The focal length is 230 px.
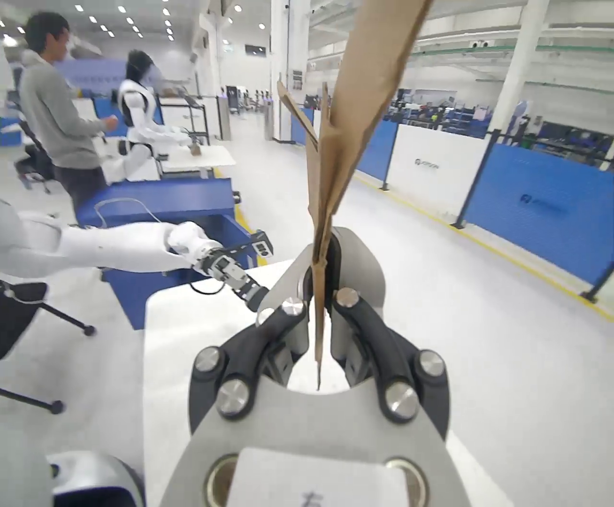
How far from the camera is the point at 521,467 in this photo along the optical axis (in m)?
0.92

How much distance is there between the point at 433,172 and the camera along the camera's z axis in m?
3.17

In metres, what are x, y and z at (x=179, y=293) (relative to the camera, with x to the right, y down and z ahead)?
(-0.453, 0.177, 0.764)

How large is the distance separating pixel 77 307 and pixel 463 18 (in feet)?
21.32

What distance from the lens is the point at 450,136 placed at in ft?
9.47

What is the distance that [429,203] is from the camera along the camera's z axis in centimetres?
333.8

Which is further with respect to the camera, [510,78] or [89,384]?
[510,78]

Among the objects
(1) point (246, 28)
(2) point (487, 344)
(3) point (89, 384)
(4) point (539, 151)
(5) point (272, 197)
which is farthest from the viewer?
(1) point (246, 28)

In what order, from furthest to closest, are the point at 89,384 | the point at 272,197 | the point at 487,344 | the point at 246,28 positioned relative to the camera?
the point at 246,28 > the point at 272,197 > the point at 487,344 > the point at 89,384

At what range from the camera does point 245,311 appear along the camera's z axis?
2.417ft

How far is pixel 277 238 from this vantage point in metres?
2.51

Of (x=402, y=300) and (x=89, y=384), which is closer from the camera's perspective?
(x=89, y=384)

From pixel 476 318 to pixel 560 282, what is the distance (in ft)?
4.27

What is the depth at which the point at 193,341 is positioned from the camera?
0.62 meters

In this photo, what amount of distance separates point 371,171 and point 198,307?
4.04m

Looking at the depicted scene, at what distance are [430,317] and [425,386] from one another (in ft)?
6.23

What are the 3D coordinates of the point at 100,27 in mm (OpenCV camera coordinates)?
(-4684, -4726, 4350)

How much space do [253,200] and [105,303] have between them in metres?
2.14

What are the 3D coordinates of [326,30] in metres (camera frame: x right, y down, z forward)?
(0.356, -5.369, 5.582)

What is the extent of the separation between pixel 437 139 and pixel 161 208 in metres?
3.33

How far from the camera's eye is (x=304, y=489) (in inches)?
1.65

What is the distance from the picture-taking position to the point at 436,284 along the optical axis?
6.591 ft
